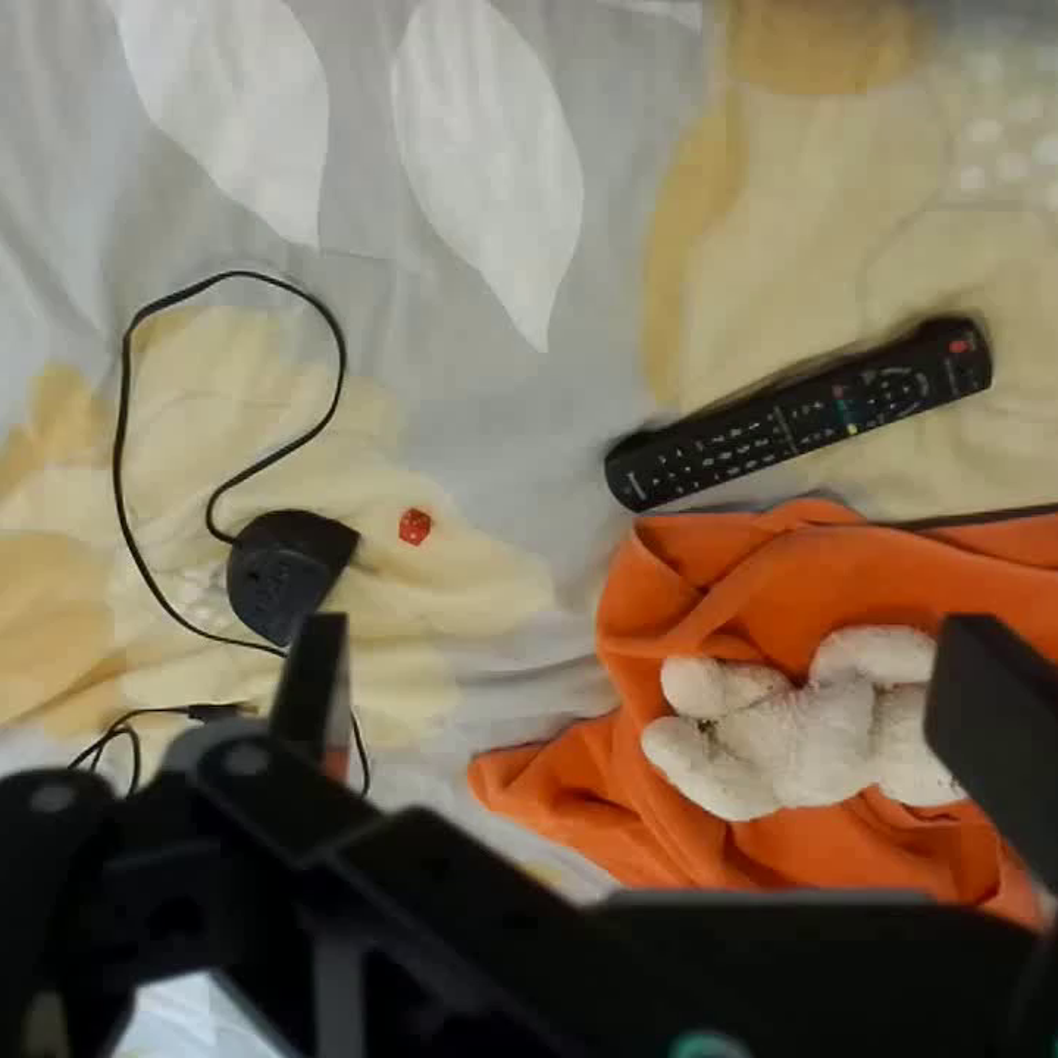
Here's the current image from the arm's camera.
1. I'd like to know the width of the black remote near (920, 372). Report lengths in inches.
Around 1.7 inches.
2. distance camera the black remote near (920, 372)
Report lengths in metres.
Around 0.580 metres.
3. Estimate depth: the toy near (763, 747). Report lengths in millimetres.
Around 651 millimetres.
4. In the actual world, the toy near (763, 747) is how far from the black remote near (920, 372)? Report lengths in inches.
Around 9.3 inches.
